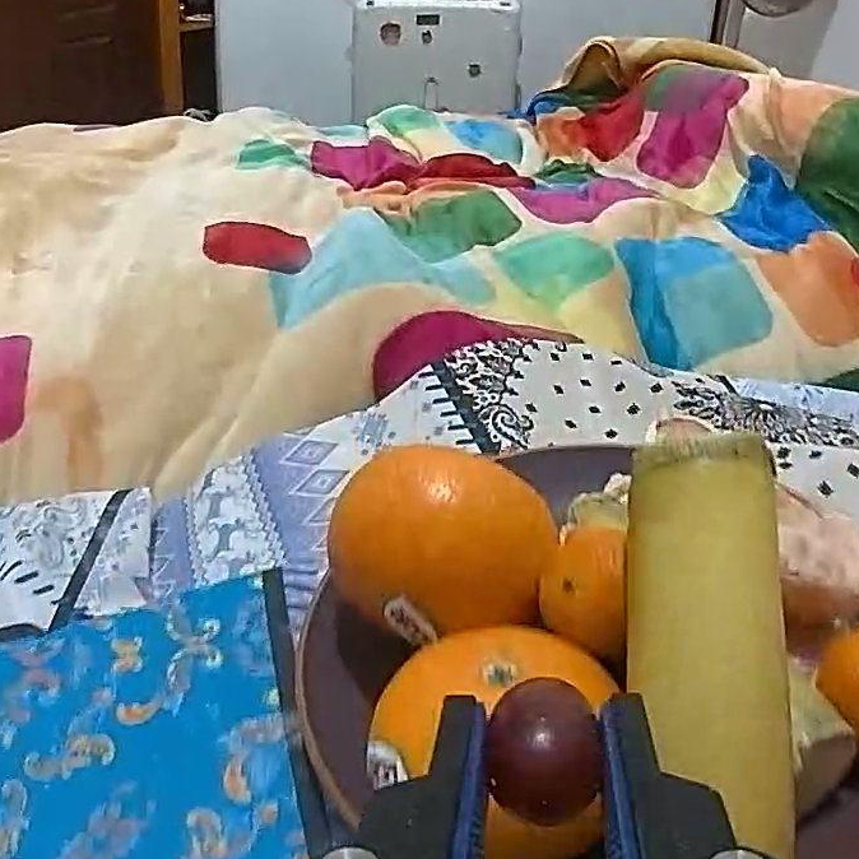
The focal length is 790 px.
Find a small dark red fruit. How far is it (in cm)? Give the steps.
Position in the image: (542, 755)
Endpoints: (544, 678), (544, 823)
Size in pixels = 823 - 678 = 145 px
Real size ~ 2.3 cm
Distance from the camera = focal length * real size / size in pixels = 790 * 2.3 / 145 = 12.5 cm
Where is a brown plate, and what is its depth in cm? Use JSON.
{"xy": [351, 656], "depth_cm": 22.4}
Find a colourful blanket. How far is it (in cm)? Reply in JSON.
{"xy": [38, 311], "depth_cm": 42.4}
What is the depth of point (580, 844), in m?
0.169
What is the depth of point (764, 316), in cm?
54.9
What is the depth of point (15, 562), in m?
0.304
